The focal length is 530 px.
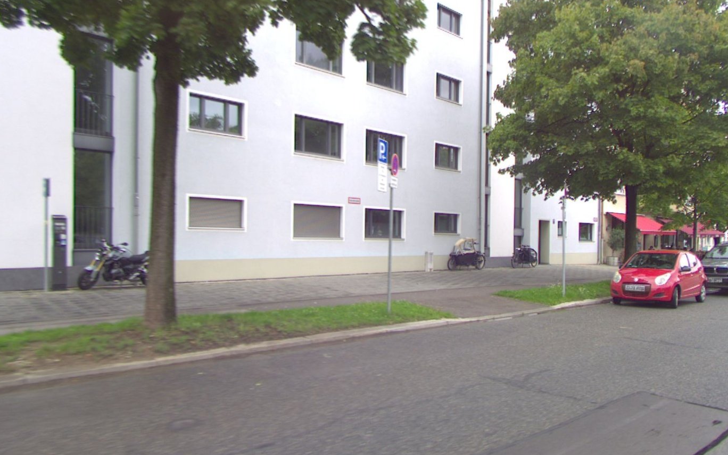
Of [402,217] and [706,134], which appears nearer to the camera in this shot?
[706,134]

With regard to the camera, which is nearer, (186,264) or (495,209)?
(186,264)

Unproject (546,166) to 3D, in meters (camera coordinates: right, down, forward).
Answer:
(6.14, -1.97, 17.85)

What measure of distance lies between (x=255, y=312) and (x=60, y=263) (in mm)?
6070

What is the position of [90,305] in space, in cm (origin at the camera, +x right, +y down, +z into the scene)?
(-520, 143, 1001)

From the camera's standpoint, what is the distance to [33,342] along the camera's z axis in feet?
22.3

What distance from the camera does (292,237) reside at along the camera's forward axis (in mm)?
17474

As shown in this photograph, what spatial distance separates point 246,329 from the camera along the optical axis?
26.9 feet

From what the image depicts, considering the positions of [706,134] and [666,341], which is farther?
[706,134]

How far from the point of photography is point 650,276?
44.3 ft

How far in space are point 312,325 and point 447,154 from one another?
17976 mm

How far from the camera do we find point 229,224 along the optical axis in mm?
16099

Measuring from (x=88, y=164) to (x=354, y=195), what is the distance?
862 centimetres

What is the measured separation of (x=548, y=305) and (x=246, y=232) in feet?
29.5

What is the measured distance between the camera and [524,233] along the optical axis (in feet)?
91.7

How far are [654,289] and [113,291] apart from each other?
1306 cm

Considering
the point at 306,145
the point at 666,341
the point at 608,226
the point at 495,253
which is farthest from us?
the point at 608,226

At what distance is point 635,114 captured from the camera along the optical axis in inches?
594

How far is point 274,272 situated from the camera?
1697 centimetres

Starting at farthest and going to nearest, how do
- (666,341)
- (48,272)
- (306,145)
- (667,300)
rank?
(306,145), (667,300), (48,272), (666,341)

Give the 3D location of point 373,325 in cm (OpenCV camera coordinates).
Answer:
(18, 167, 929)

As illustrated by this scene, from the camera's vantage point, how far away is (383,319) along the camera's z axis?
32.1 ft

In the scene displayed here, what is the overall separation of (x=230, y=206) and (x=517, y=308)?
886 centimetres
